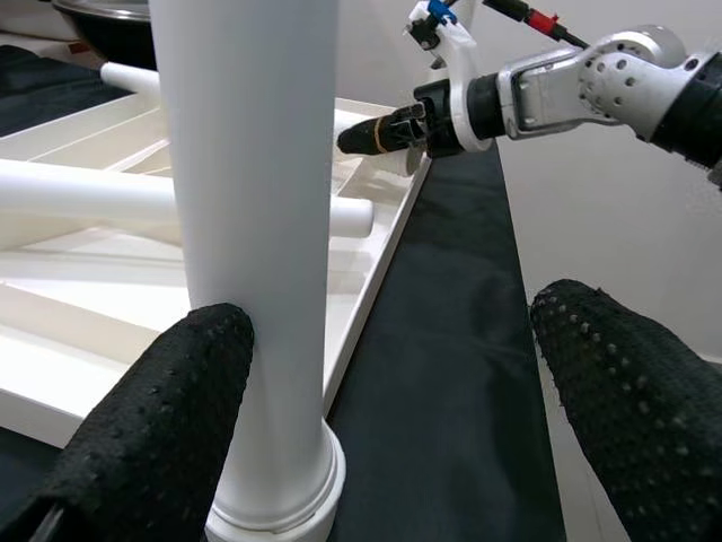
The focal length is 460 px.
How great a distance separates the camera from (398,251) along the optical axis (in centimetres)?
37.2

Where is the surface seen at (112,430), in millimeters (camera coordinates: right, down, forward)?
(-32, 20, 59)

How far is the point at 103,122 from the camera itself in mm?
394

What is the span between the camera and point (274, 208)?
0.097 metres

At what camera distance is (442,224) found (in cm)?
41.6

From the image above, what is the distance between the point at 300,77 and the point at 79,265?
0.269 meters

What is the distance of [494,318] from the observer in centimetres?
32.3

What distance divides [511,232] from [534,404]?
20.0cm

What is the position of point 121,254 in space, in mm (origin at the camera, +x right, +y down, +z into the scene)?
(-163, -15, 309)

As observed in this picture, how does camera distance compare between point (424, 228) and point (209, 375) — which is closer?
point (209, 375)

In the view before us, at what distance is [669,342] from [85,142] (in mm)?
410

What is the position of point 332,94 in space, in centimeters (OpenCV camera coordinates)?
(-0.7, -4.0, 10.1)

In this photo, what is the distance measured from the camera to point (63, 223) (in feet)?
1.037

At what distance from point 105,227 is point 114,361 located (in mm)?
138

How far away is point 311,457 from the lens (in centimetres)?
15.7

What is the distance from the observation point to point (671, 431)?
0.201ft

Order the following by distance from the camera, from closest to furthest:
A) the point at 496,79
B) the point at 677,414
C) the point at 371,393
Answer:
the point at 677,414, the point at 371,393, the point at 496,79

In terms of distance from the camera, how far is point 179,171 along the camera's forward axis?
0.100 meters

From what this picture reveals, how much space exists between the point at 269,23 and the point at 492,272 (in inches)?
12.27

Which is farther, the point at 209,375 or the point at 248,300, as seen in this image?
the point at 248,300

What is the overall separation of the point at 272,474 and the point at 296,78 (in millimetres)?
117

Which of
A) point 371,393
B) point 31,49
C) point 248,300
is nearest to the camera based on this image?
point 248,300

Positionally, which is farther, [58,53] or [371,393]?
[58,53]
